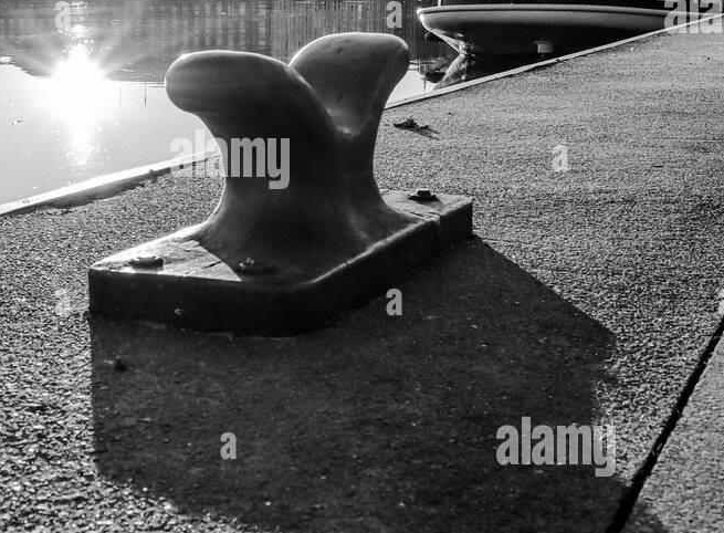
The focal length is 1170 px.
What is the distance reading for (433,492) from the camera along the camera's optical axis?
2.17 meters

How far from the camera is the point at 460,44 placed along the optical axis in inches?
737

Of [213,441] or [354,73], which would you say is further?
[354,73]

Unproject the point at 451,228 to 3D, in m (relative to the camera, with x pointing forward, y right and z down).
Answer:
(3.97, 0.30, -0.13)

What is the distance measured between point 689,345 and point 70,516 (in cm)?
170

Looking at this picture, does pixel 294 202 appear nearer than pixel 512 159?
Yes

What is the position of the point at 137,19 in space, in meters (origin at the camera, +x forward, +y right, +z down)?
(31.59, -6.20, -6.85)

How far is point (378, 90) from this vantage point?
379cm

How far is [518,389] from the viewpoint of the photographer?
2.70m

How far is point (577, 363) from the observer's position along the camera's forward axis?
291 centimetres

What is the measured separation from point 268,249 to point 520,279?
83cm

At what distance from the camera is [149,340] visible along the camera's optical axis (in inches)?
118

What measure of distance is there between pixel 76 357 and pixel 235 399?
0.50 m

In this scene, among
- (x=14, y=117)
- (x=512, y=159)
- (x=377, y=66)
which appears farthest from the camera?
(x=14, y=117)

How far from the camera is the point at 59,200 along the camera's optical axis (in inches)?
190

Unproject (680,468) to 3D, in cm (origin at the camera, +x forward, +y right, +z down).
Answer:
(229, 59, 38)

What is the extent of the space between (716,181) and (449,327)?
8.35 feet

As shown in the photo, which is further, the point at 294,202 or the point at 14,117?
the point at 14,117

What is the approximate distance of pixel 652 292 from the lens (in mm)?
3554

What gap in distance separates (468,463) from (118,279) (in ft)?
4.08

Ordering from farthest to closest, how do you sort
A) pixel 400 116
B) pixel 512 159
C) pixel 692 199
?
1. pixel 400 116
2. pixel 512 159
3. pixel 692 199

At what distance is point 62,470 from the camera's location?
86.6 inches

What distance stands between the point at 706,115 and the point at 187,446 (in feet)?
18.8
